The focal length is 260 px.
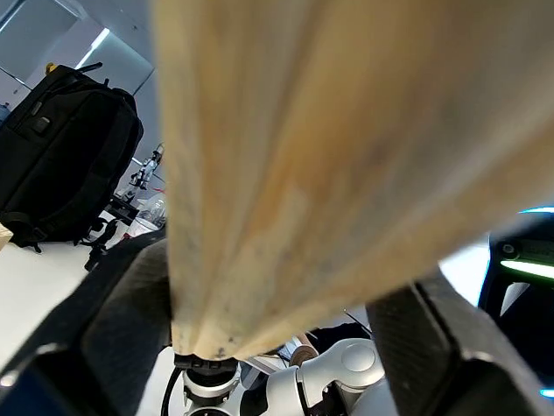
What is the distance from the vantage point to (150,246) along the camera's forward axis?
0.067 m

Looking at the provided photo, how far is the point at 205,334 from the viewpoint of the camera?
7.6 cm

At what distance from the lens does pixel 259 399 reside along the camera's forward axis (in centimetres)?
30.2

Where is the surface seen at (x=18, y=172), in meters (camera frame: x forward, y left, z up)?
(0.586, 0.568, 0.077)

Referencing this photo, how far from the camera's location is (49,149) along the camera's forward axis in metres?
0.597

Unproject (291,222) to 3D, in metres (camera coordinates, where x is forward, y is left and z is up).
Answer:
(0.052, -0.003, -0.003)

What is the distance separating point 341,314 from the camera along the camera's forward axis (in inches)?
2.62

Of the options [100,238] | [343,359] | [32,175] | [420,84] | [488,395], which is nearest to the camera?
[488,395]

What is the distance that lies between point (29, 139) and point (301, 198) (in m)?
0.780

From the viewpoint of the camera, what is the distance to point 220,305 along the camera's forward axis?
0.212ft

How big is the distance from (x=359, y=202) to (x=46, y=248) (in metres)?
0.926

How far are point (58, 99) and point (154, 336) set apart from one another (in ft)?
2.448

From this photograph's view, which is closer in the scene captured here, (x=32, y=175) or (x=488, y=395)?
(x=488, y=395)

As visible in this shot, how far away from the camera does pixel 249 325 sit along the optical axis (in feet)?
0.223

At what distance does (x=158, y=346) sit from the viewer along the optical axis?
7.1cm

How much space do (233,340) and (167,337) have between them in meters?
0.019

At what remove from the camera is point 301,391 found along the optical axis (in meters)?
0.295

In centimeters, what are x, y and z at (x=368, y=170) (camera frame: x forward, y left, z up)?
(5.3, -1.8, 0.7)

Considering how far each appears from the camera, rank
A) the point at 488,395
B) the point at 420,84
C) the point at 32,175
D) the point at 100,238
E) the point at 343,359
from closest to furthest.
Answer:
1. the point at 488,395
2. the point at 420,84
3. the point at 343,359
4. the point at 32,175
5. the point at 100,238

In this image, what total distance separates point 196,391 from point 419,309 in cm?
31.4

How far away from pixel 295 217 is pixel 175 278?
0.117 feet

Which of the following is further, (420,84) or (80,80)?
(80,80)

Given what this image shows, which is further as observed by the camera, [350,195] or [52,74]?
[52,74]
